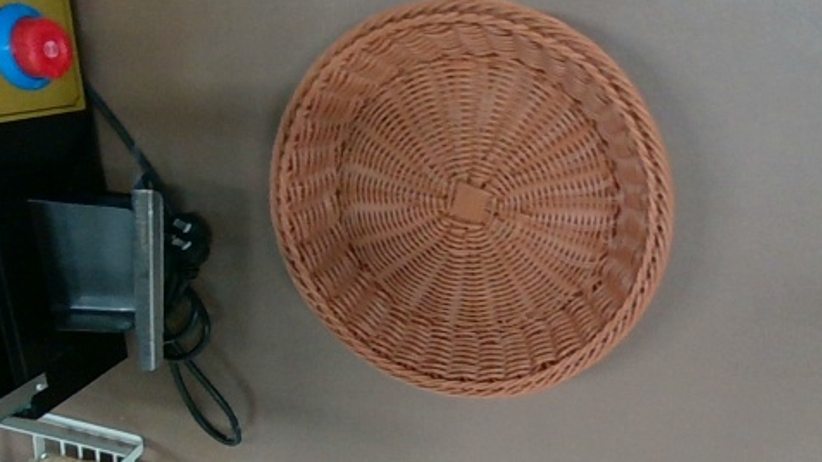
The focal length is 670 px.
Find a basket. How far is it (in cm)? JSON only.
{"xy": [473, 192], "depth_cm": 51.5}
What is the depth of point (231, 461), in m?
0.665
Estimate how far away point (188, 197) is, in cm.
57.1
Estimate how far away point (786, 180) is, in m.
0.488
